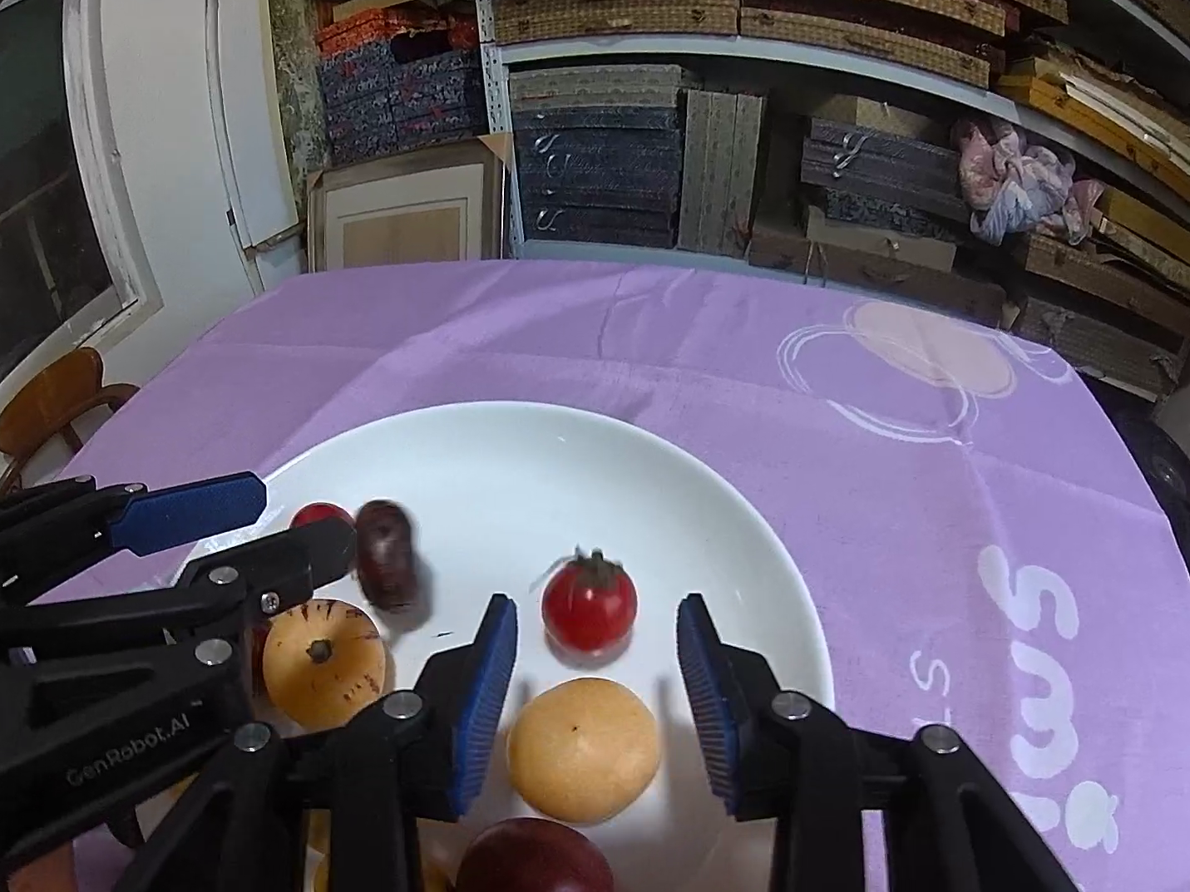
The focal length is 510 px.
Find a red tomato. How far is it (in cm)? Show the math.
Position in the image: (591, 594)
Endpoints: (562, 644), (618, 564)
Span in the image = √((618 − 562)² + (644 − 564)²) = 98 px
Real span ≈ 3.1 cm
Distance from the camera = focal length × real span ÷ span in the image = 510 × 3.1 ÷ 98 = 16.1 cm
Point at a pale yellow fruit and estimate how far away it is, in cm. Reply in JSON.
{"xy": [582, 748], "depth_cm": 12.3}
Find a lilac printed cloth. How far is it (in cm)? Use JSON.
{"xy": [979, 541], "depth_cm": 20.2}
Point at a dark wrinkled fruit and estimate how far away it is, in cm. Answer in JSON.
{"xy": [387, 568], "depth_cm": 16.7}
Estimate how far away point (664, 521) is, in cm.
20.2
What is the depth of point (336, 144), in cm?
114.8
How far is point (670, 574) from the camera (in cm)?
19.2
